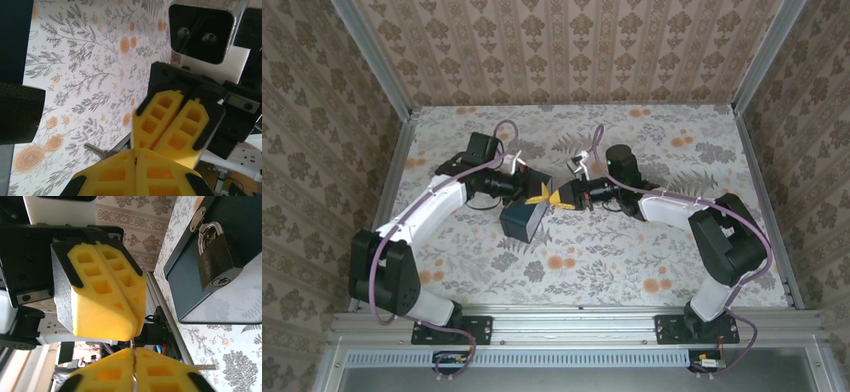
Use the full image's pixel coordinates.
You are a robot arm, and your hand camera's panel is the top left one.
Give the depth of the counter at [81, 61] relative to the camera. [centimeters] 28.1
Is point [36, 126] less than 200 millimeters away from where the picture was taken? Yes
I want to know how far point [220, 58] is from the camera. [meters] 0.109
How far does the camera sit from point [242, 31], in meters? 0.096
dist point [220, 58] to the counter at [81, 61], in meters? 0.230
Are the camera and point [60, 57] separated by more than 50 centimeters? No
